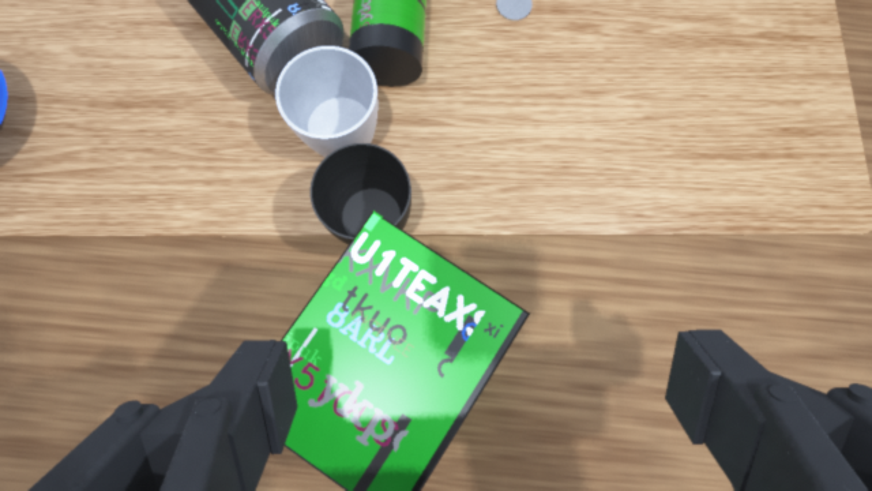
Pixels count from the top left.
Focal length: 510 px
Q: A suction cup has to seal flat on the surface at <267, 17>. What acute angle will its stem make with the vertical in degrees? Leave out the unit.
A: 12
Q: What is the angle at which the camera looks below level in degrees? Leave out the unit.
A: 78
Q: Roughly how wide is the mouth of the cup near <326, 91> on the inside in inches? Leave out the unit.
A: 2
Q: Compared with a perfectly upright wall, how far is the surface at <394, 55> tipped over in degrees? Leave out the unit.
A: 1
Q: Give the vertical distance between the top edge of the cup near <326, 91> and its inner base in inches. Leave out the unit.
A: 2
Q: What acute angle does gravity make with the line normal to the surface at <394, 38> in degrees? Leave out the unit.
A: 17
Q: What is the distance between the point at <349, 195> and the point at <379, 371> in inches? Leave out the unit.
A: 7
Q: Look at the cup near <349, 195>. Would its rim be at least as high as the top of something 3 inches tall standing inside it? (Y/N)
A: N
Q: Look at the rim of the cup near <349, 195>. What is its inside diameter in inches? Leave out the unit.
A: 2
